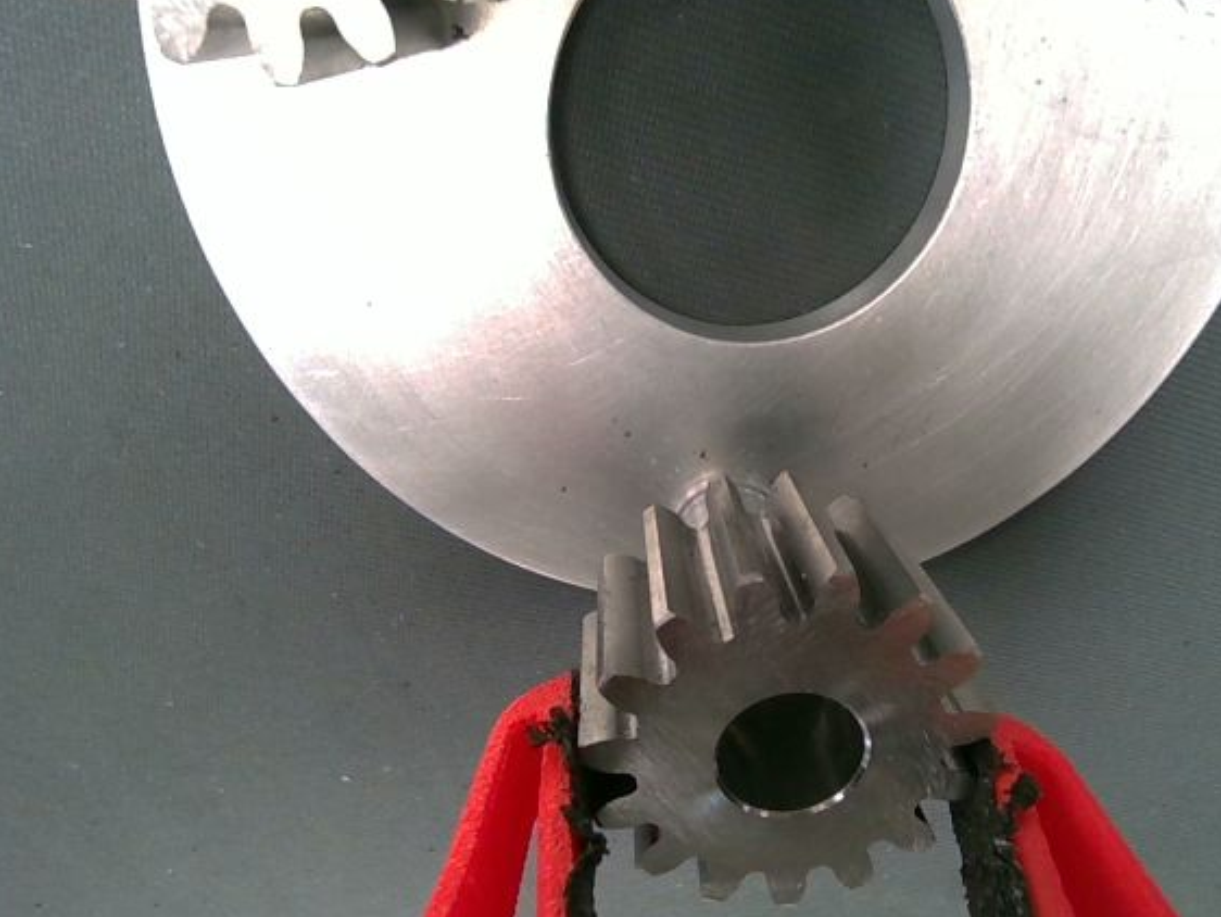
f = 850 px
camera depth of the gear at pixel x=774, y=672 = 3.0 inches
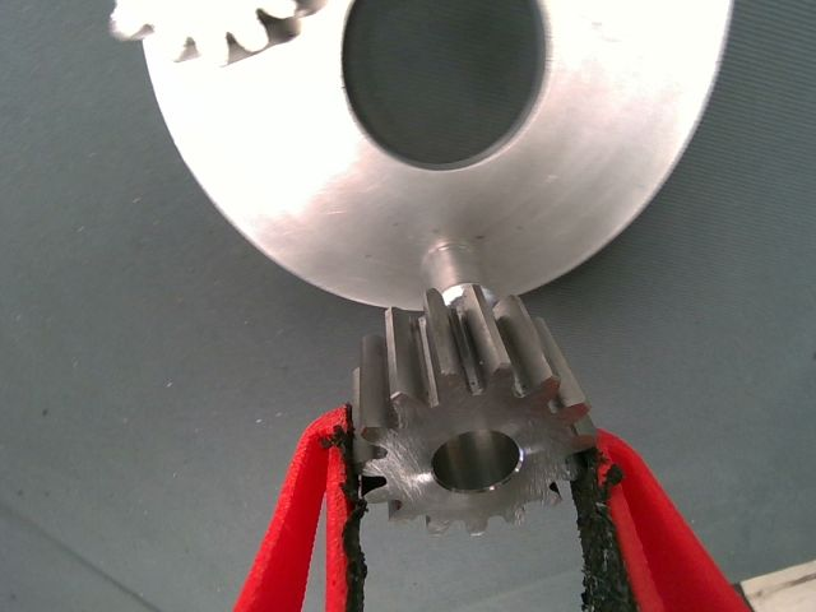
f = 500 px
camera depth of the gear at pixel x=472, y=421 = 3.0 inches
